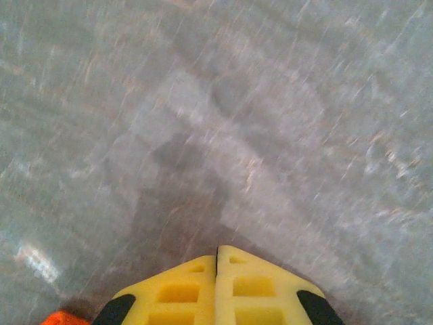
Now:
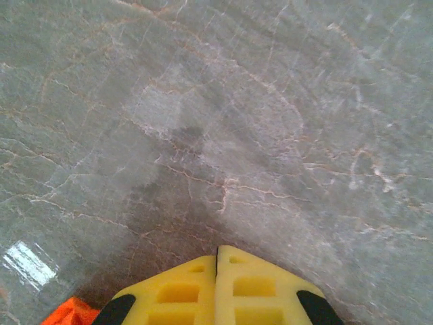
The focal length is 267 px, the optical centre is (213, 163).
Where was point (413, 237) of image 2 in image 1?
[425, 222]
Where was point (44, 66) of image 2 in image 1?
[88, 51]
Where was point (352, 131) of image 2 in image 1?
[368, 118]
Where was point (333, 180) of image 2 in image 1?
[350, 164]
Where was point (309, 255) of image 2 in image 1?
[327, 235]
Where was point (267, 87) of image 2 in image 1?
[290, 76]
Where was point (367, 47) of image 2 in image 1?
[382, 42]
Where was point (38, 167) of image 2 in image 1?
[78, 144]
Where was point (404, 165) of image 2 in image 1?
[417, 152]
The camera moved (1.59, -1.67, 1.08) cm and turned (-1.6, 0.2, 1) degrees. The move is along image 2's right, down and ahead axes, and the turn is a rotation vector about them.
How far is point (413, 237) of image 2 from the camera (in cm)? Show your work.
In image 1: (425, 222)
Lens distortion: small
With the camera's turn undone = (425, 222) rotated by (1.6, -0.2, -1) degrees = (423, 210)
Disparity in y = 210 - 237 = -27 px
Pixels from centre = 210 - 163 = 47 px
Depth = (focal length × move down - pixels from centre × move ahead) / disparity = (267 × (-1.67) - 47 × 1.08) / (-27) = (-445.89 - 50.76) / (-27) = -496.65 / (-27) = 18.4 cm
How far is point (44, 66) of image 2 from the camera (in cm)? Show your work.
In image 1: (88, 51)
Lens distortion: small
With the camera's turn undone = (88, 51) rotated by (1.6, -0.2, -1) degrees = (83, 44)
Disparity in x = 83 - 44 = 39 px
Pixels from centre = 83 - 213 = -130 px
Depth = (focal length × move right - pixels from centre × move ahead) / disparity = (267 × 1.59 - (-130) × 1.08) / 39 = (424.53 - (-140.4)) / 39 = 564.93 / 39 = 14.5 cm
